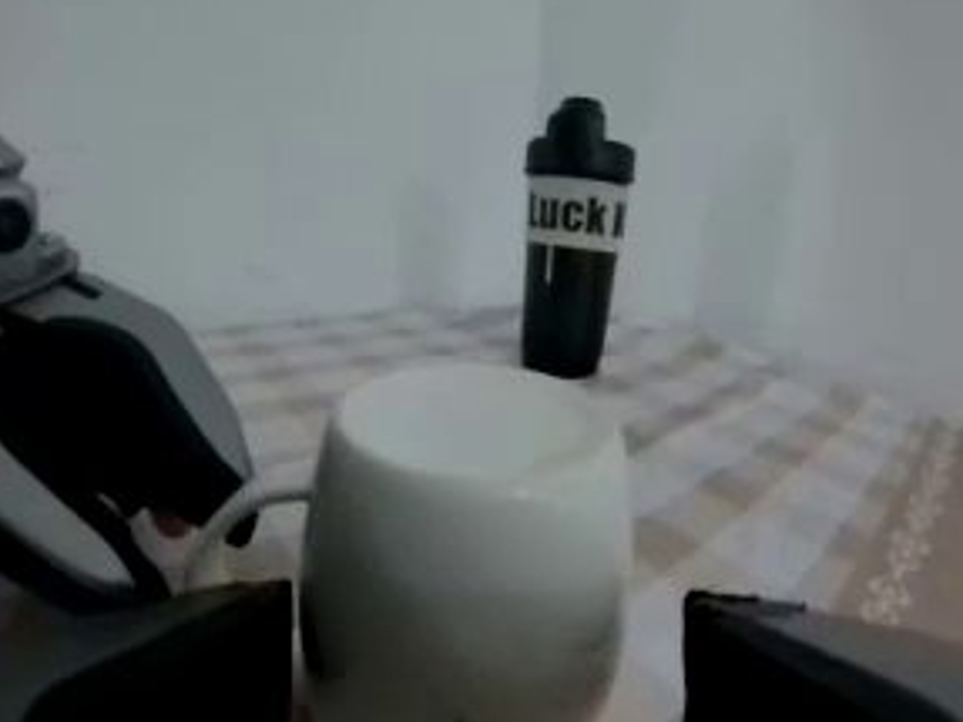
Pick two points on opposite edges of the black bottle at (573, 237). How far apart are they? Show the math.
Actual span ≈ 7.3 cm
Edges: (529, 237), (623, 239)
Span in the image = √((623 - 529)² + (239 - 237)²) = 94 px
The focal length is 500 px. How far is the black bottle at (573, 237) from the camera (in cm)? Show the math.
Depth = focal length × actual span / span in the image = 500 × 7.3 / 94 = 38.8 cm
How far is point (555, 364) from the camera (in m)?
0.421
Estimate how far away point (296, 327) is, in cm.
52.6
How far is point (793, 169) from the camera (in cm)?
45.8
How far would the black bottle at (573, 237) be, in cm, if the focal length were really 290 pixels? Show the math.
Depth = focal length × actual span / span in the image = 290 × 7.3 / 94 = 22.5 cm
